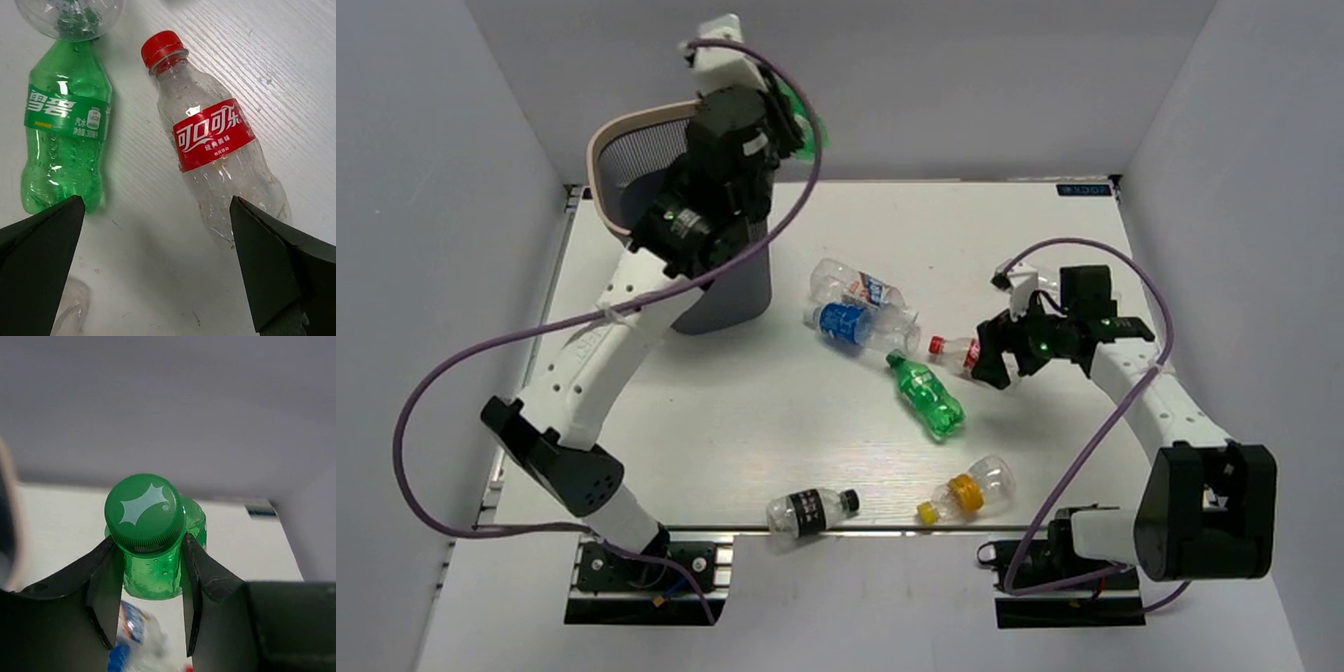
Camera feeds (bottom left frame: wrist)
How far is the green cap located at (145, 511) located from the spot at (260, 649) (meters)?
Straight line: 0.076 m.

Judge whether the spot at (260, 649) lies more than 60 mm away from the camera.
No

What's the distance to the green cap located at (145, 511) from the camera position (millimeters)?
The green cap located at (145, 511) sits about 109 mm away.

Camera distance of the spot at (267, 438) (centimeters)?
Somewhere near 63.2 cm.

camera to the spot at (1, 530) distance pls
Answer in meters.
The spot at (1, 530) sits about 0.437 m away.

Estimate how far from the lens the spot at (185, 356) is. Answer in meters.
Depth: 0.444 m.

